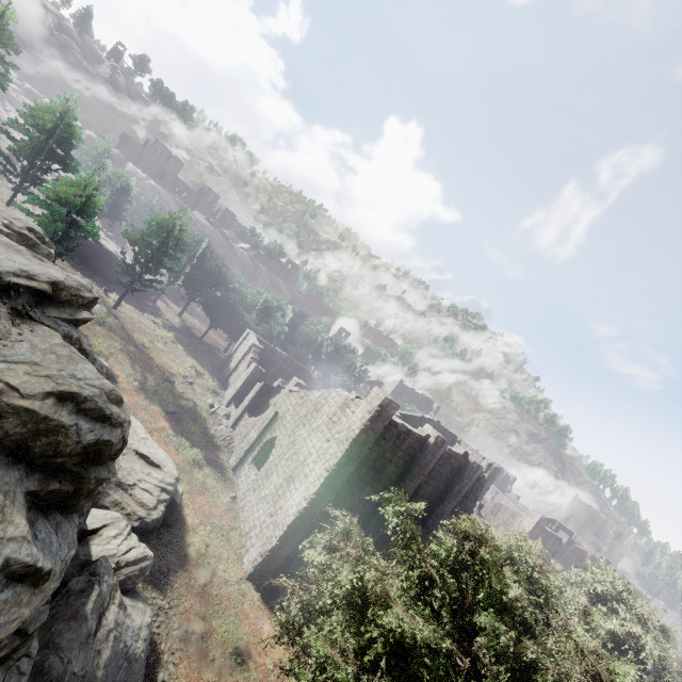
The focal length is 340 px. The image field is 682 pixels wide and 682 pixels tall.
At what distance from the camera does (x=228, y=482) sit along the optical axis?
82.5ft

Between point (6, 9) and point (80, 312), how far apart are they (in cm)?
4233

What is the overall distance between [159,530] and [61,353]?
46.5ft

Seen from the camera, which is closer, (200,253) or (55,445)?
(55,445)

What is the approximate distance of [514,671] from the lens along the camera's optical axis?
9031 millimetres

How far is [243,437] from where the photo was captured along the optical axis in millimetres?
29203

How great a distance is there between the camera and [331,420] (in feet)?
70.0

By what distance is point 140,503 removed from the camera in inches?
607

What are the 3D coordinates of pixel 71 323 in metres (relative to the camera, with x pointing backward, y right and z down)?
(-8.75, -6.90, -0.45)

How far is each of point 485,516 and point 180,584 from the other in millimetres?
40362

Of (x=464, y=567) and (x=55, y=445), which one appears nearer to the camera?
(x=55, y=445)

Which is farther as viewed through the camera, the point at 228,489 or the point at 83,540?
the point at 228,489

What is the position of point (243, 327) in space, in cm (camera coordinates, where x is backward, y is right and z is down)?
(-5103, -1459, -199)

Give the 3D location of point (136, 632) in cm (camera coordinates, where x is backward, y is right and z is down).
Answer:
(-1135, -679, 970)

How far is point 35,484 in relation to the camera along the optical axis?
18.6ft

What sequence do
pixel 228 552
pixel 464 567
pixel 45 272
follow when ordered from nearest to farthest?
pixel 45 272
pixel 464 567
pixel 228 552

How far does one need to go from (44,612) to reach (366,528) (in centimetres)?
1857

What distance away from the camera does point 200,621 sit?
1488 cm

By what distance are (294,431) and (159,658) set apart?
13.1 m

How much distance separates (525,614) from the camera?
42.6 feet

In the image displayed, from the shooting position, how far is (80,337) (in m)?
8.68

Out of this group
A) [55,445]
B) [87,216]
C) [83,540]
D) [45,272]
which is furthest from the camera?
[87,216]

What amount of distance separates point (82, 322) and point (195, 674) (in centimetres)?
1379
